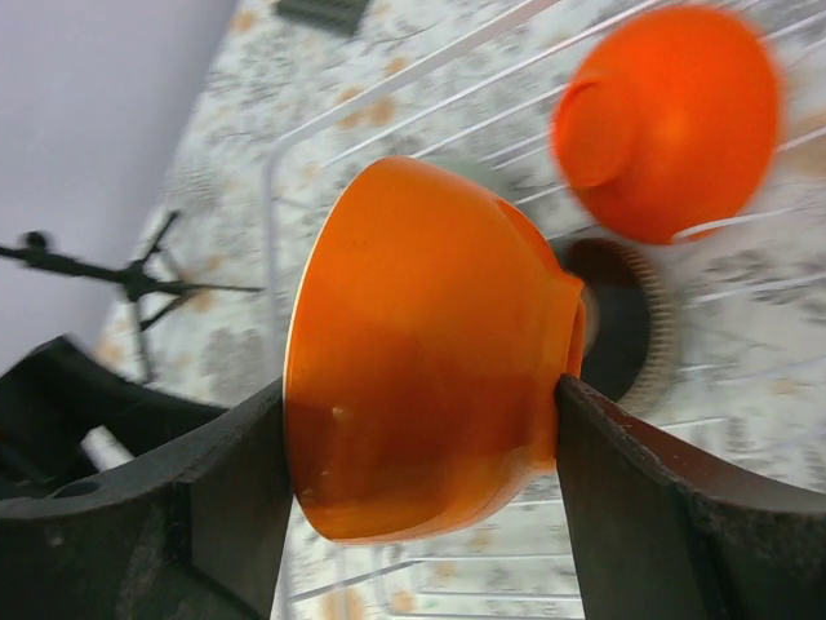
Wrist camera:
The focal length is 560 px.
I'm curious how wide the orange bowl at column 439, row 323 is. approximately 6 cm
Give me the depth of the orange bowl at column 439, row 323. approximately 12 cm
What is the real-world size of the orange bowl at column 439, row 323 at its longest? approximately 9 cm
